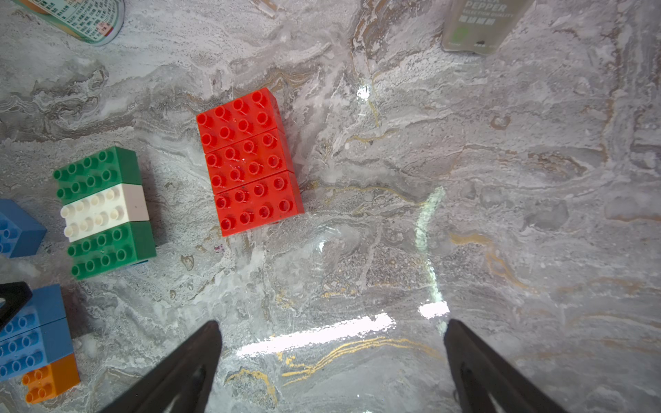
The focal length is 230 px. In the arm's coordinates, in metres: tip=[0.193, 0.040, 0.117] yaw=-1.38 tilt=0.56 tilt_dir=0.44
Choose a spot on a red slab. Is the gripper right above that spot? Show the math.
Red slab: pixel (265, 201)
Going straight down, the gripper lands at: (351, 275)
Offset right in the picture ≈ -0.063 m
Offset up in the picture ≈ 0.058 m
Picture right, in the arm's axes = (cos(yaw), sin(yaw)) = (cos(-1.38), sin(-1.38)) = (0.190, -0.982)
Picture up, in the arm's axes = (-sin(yaw), cos(yaw)) = (0.982, 0.190)
Move = offset right × picture right + offset up × picture up = -0.063 × (0.190, -0.982) + 0.058 × (0.982, 0.190) = (0.045, 0.073) m
Target = tip + move = (0.193, 0.040) + (0.045, 0.073) = (0.238, 0.113) m
Length of the move = √(0.045² + 0.073²) = 0.086 m
Lined up (within 0.02 m)? 0.086 ≥ 0.02, so no
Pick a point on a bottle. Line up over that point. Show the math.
Bottle: pixel (90, 19)
Going straight down, the gripper lands at: (351, 275)
Offset right in the picture ≈ -0.255 m
Offset up in the picture ≈ 0.228 m
Picture right, in the arm's axes = (cos(yaw), sin(yaw)) = (cos(-1.38), sin(-1.38)) = (0.190, -0.982)
Picture up, in the arm's axes = (-sin(yaw), cos(yaw)) = (0.982, 0.190)
Move = offset right × picture right + offset up × picture up = -0.255 × (0.190, -0.982) + 0.228 × (0.982, 0.190) = (0.175, 0.294) m
Target = tip + move = (0.193, 0.040) + (0.175, 0.294) = (0.368, 0.334) m
Length of the move = √(0.175² + 0.294²) = 0.342 m
Lined up to begin with (within 0.02 m)? 0.342 ≥ 0.02, so no
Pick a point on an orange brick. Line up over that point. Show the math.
Orange brick: pixel (58, 376)
Going straight down, the gripper lands at: (351, 275)
Offset right in the picture ≈ -0.269 m
Offset up in the picture ≈ -0.090 m
Picture right, in the arm's axes = (cos(yaw), sin(yaw)) = (cos(-1.38), sin(-1.38)) = (0.190, -0.982)
Picture up, in the arm's axes = (-sin(yaw), cos(yaw)) = (0.982, 0.190)
Move = offset right × picture right + offset up × picture up = -0.269 × (0.190, -0.982) + (-0.090) × (0.982, 0.190) = (-0.139, 0.247) m
Target = tip + move = (0.193, 0.040) + (-0.139, 0.247) = (0.054, 0.287) m
Length of the move = √((-0.139)² + 0.247²) = 0.283 m
Lined up to begin with (within 0.02 m)? 0.283 ≥ 0.02, so no
